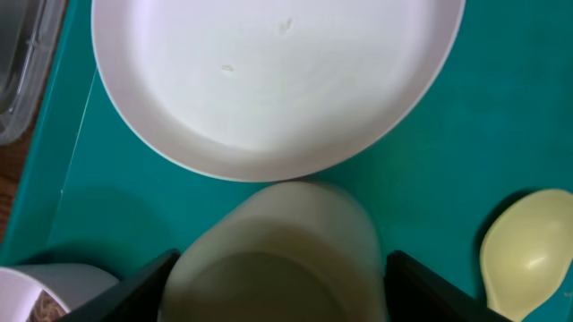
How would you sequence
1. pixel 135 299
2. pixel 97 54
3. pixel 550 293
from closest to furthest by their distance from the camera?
pixel 135 299
pixel 550 293
pixel 97 54

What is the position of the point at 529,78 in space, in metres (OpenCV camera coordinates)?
(0.118, -0.039, 0.138)

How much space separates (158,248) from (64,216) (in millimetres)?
68

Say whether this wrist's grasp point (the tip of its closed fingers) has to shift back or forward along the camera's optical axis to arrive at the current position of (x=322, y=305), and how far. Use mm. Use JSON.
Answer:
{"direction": "back", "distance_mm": 30}

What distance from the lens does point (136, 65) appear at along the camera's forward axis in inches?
6.56

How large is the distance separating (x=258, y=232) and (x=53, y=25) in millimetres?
213

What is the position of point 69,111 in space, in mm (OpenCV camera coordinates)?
(-135, -30, 181)

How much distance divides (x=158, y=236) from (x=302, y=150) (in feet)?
0.324

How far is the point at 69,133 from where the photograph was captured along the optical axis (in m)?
0.182

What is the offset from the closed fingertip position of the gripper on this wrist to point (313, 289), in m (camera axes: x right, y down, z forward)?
(0.007, -0.006, -0.029)

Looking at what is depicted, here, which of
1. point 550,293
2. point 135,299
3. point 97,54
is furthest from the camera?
point 97,54

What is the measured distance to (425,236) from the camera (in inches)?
5.53

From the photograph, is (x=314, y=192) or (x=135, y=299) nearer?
(x=135, y=299)

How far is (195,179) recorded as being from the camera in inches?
6.58

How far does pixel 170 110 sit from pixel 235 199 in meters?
0.062

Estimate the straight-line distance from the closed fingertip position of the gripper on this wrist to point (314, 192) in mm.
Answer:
51

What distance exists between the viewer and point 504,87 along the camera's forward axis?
139mm

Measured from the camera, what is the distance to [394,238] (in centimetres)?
14.3

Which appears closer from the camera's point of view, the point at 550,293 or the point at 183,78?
the point at 550,293

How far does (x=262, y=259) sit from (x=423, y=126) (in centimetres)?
11.4

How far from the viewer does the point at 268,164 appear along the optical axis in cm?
14.5

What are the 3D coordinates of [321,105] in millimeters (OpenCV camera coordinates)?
(20, -28, 152)

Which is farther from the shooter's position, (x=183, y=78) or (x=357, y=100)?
(x=183, y=78)

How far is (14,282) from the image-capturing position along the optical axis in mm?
146

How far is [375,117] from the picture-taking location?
0.140 m

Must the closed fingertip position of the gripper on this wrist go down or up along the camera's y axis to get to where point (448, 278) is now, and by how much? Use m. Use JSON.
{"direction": "down", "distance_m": 0.022}

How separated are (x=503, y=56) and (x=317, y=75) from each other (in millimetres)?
91
